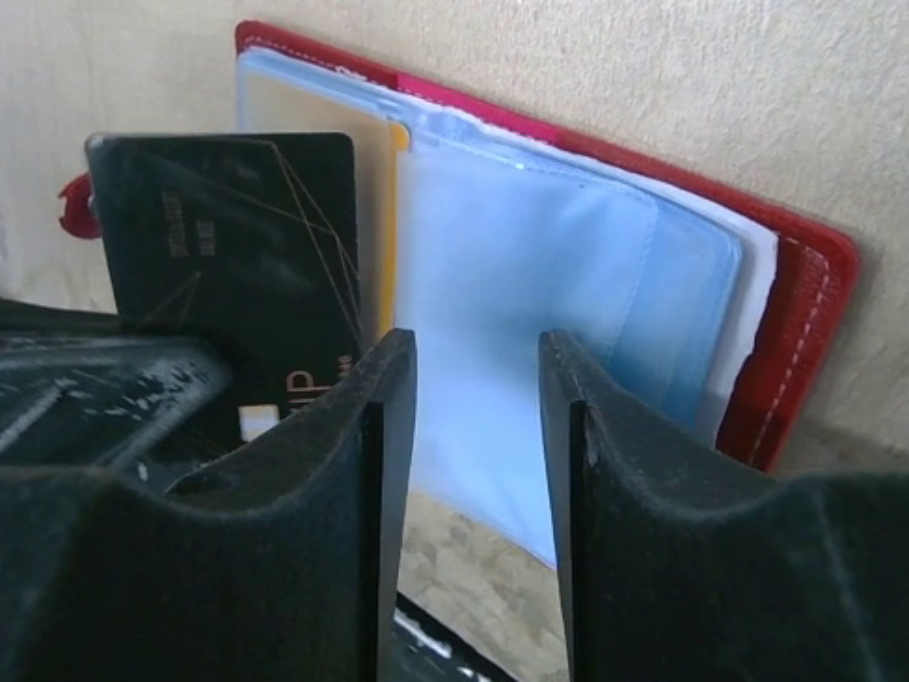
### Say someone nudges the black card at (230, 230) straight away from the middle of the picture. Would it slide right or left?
left

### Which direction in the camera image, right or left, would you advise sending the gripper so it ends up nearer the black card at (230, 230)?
left

